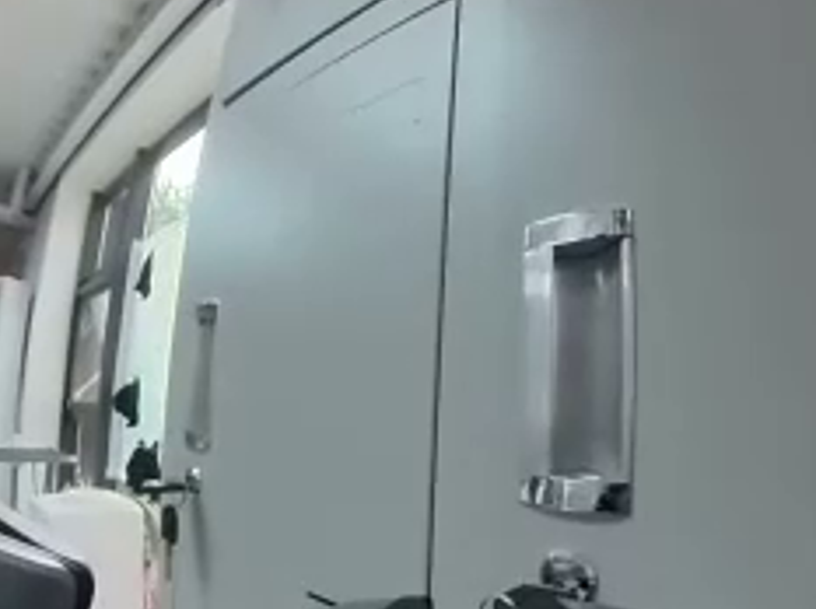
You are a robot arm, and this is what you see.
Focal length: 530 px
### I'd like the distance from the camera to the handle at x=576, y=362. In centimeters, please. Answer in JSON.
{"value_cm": 18.6}

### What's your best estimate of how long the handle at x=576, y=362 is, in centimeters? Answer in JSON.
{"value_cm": 11.0}

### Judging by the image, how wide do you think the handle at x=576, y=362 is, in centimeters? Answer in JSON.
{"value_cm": 4.2}

